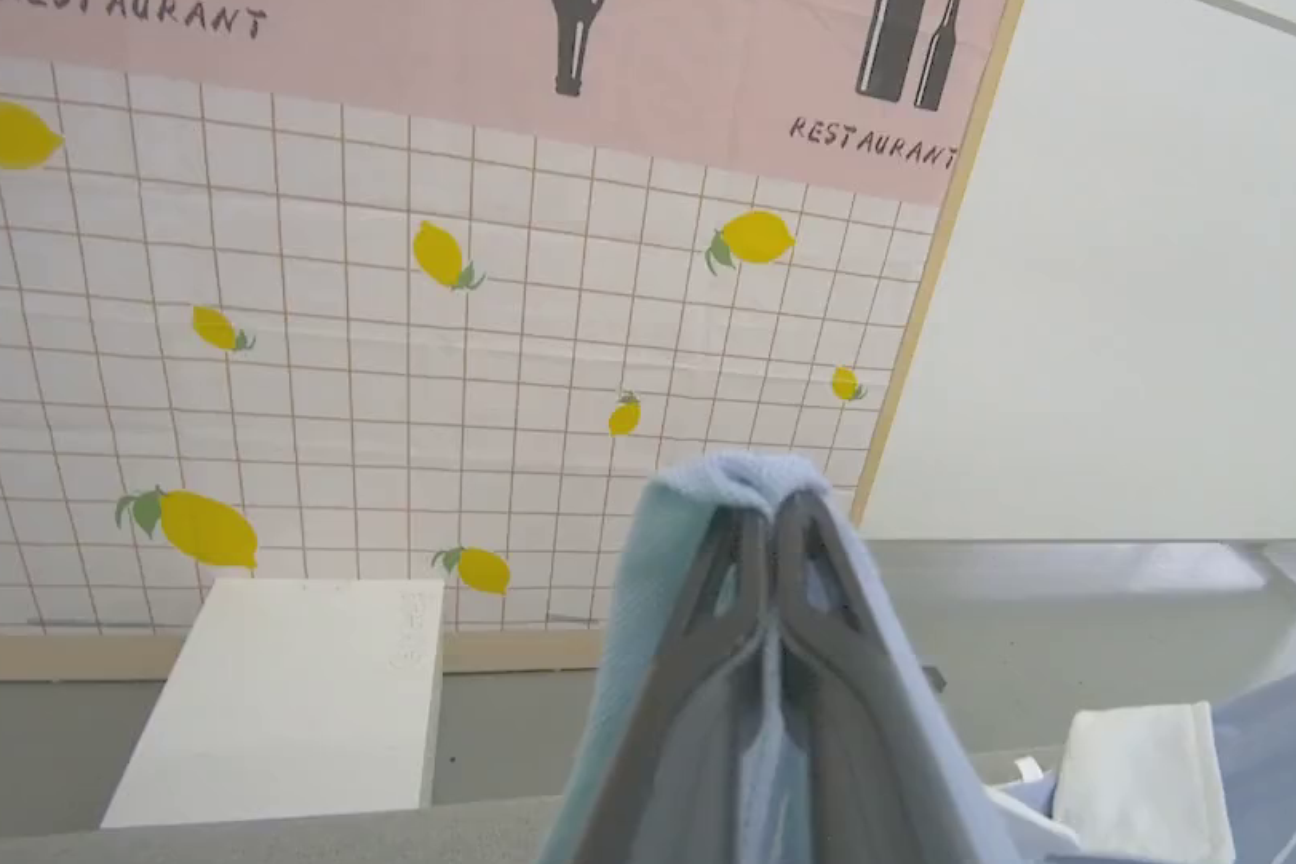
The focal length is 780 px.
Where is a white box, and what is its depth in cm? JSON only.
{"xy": [280, 697], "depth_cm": 67.8}
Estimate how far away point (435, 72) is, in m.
0.606
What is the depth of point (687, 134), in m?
0.680
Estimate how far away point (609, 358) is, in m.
0.765
